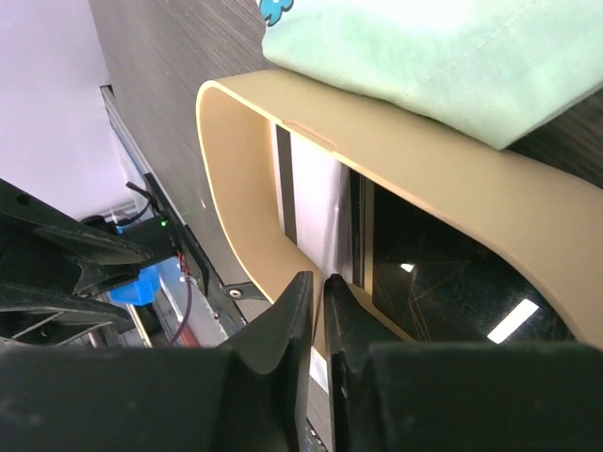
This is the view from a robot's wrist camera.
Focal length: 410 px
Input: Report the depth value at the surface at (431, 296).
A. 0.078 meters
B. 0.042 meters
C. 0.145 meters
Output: C
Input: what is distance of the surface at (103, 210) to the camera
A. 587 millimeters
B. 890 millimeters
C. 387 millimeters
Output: B
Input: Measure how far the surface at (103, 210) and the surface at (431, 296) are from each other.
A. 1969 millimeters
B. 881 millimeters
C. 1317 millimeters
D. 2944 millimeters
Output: B
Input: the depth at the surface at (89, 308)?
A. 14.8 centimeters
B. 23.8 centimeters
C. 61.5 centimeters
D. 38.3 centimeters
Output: B
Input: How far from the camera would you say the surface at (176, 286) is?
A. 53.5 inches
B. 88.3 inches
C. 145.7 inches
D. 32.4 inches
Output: D
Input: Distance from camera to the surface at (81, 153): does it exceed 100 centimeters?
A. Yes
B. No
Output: B
